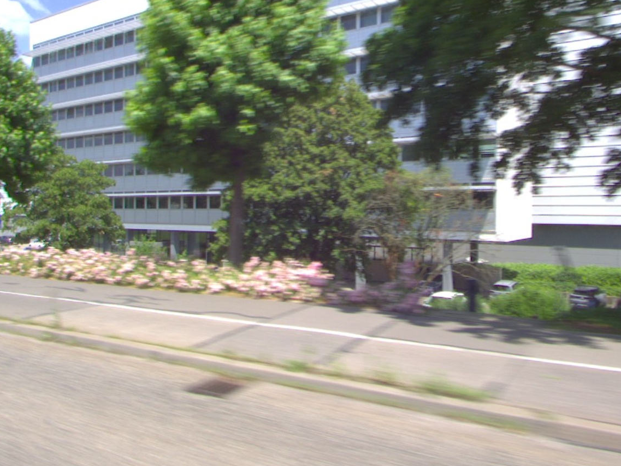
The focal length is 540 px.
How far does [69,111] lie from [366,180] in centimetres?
5137

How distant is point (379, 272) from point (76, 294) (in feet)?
129

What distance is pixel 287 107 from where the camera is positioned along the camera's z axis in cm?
1036

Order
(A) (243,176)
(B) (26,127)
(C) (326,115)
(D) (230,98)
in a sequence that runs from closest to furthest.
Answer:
(D) (230,98) < (A) (243,176) < (B) (26,127) < (C) (326,115)

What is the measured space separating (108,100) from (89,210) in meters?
25.3

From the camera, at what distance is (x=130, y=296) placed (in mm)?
9882

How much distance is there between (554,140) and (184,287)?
1002 centimetres

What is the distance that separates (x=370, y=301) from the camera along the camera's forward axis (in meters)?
8.59

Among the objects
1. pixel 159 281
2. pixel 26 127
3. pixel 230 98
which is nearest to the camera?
pixel 230 98

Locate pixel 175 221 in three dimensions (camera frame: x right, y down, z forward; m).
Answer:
(-13.54, -1.12, 53.89)

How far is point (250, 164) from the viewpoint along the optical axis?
39.8 ft

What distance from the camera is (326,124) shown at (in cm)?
2475

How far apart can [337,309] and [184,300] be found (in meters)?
2.78

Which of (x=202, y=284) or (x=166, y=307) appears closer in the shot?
(x=166, y=307)

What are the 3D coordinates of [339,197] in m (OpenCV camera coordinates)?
(1.36, -1.57, 24.53)

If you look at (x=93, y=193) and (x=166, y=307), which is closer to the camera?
(x=166, y=307)

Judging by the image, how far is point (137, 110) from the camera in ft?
35.4

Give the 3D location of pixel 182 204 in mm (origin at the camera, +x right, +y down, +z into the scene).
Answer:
(-12686, -2781, 53143)

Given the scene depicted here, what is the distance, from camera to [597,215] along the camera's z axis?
47.4 m

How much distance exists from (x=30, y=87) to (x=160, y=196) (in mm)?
37883

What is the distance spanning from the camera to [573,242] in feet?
162

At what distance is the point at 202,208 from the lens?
2035 inches

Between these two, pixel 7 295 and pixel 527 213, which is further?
pixel 527 213
